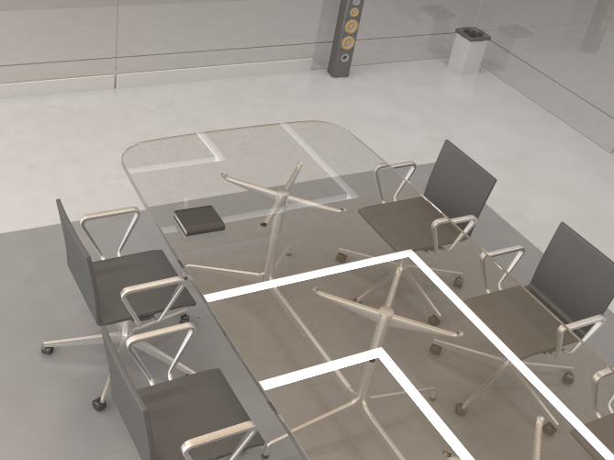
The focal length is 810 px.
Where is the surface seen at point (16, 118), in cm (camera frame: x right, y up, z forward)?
(-198, 76, 548)

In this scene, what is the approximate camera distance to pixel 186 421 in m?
3.05

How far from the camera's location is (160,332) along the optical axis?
10.2 feet

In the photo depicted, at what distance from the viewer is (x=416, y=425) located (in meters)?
2.83

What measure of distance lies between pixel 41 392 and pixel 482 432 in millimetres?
1936

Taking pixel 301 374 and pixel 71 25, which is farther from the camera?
pixel 71 25

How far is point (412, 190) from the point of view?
4121 mm

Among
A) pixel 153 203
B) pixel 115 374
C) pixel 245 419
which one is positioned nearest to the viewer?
pixel 115 374

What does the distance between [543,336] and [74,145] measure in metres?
3.33

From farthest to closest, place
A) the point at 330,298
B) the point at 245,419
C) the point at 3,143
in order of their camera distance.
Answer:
the point at 3,143
the point at 330,298
the point at 245,419

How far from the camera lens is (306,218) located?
12.3 ft

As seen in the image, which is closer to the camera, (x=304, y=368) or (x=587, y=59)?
(x=304, y=368)

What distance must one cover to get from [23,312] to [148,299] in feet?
2.68

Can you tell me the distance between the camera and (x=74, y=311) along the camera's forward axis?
13.2 ft

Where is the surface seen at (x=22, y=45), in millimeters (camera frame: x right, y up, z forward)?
(-1951, 1265, 5527)

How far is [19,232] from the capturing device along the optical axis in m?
4.48

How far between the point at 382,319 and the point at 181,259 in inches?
33.9

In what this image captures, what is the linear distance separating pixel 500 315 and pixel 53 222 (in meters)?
2.58

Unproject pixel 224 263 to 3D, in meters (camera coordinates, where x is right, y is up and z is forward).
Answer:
(-0.35, -0.14, 3.38)

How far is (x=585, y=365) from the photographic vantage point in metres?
3.24

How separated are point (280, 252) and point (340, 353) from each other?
0.64 metres

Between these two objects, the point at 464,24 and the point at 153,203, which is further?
the point at 464,24

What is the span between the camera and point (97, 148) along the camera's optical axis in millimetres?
5340
